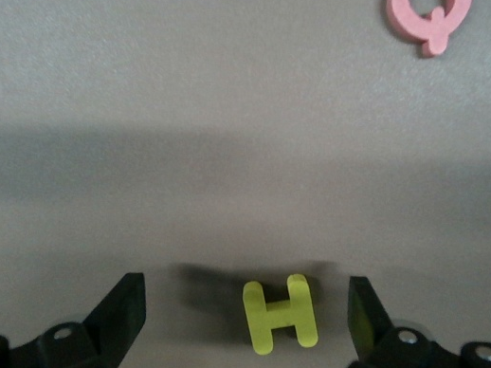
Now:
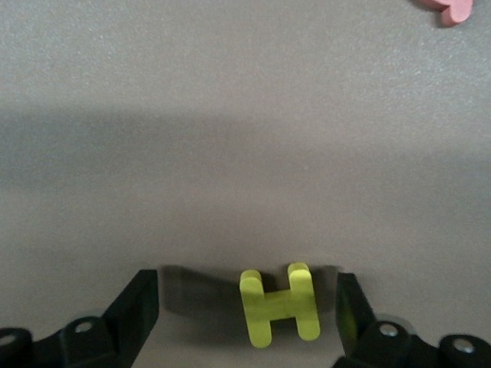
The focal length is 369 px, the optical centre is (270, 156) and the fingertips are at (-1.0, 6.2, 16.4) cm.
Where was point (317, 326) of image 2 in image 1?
[315, 334]
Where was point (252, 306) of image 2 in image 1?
[254, 316]
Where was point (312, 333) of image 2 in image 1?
[310, 340]
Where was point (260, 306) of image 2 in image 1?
[261, 316]
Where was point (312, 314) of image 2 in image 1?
[310, 323]
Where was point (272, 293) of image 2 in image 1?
[273, 303]
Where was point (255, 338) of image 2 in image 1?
[257, 345]
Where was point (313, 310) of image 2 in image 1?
[311, 319]
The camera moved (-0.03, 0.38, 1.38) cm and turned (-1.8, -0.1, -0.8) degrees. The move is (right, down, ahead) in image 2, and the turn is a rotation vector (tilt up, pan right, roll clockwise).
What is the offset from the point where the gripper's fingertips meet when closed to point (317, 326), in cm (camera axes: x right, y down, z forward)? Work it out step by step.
In image 1: (315, 334)
Lens distortion: small
Without the rotation = (315, 334) rotated by (1.8, 0.1, 0.8) degrees = (313, 321)
Disparity in y = 321 - 326 = -5 px, too small to triangulate
Estimated depth ≈ 15.0 cm
Right of the camera = (x - centre x) × depth / focal length = (317 - 270) × 15.0 / 369 = 1.9 cm
Down from the camera = (y - centre y) × depth / focal length = (326 - 156) × 15.0 / 369 = 6.9 cm
Offset = (right, down, depth) - fingertips = (1.9, 6.9, 15.0) - (-1.0, 6.2, 16.4) = (2.9, 0.7, -1.4) cm
Would closing now pinch that exact spot? maybe
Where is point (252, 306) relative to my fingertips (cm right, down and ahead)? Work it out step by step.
In image 1: (254, 316)
Lens distortion: small
Without the rotation = (254, 316) rotated by (1.8, 0.1, 0.8) degrees = (253, 302)
Disparity in y = 302 - 306 = -4 px, too small to triangulate
Estimated depth ≈ 14.7 cm
Right of the camera = (x - centre x) × depth / focal length = (252 - 270) × 14.7 / 369 = -0.7 cm
Down from the camera = (y - centre y) × depth / focal length = (306 - 156) × 14.7 / 369 = 6.0 cm
Offset = (right, down, depth) - fingertips = (-0.7, 6.0, 14.7) - (-1.0, 6.2, 16.4) = (0.3, -0.2, -1.7) cm
Would closing now pinch that exact spot? yes
